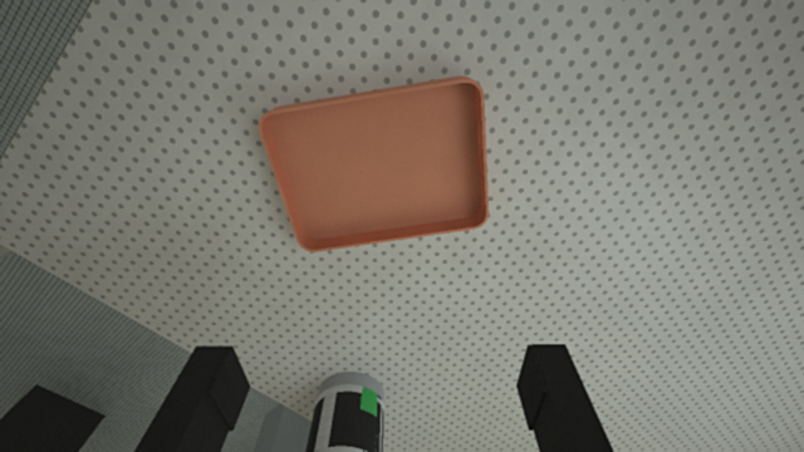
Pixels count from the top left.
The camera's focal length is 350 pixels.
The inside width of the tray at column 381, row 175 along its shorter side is 4 inches.
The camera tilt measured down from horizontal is 62 deg.
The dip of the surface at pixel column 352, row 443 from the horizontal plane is 90 deg.
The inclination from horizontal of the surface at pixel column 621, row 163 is 0 deg.
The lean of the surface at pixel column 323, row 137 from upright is 90 deg.
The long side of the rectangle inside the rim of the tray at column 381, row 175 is 5 inches.
